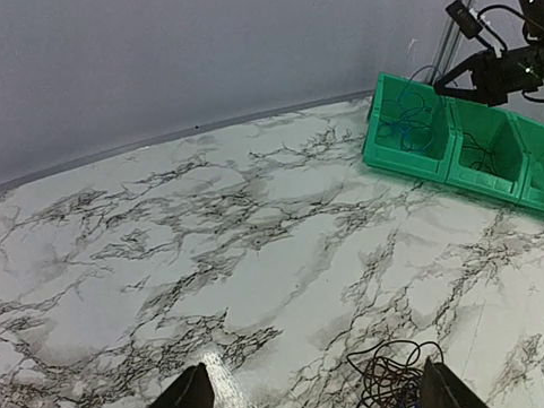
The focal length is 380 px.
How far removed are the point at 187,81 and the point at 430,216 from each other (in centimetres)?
38.5

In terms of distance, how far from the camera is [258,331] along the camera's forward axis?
355 mm

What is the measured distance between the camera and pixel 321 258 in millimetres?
421

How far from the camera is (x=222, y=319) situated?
1.182 feet

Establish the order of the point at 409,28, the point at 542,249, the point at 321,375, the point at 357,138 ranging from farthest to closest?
1. the point at 409,28
2. the point at 357,138
3. the point at 542,249
4. the point at 321,375

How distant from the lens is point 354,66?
653mm

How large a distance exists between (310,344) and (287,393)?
0.06 meters

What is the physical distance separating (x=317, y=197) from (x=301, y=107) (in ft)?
0.72

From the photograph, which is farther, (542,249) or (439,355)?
(542,249)

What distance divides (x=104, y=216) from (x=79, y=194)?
0.182 feet

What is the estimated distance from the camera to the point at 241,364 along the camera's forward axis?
13.02 inches

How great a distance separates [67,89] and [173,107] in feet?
0.53

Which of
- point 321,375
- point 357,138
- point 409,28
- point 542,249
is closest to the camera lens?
point 321,375

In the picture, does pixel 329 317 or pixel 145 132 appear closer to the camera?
pixel 329 317

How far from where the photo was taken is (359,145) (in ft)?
1.87

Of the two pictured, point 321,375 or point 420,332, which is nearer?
point 321,375

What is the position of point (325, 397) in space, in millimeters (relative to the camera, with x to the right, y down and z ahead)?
(44, 175, 313)

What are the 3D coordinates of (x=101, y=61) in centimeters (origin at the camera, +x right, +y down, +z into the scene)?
(-22.1, -17.7, 43.2)

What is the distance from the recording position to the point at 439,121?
549 mm

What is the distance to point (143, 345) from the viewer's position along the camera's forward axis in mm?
333

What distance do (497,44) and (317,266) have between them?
0.37 meters

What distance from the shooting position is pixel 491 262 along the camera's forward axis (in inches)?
16.85

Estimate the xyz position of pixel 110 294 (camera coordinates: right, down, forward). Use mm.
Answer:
(-168, 94, 366)
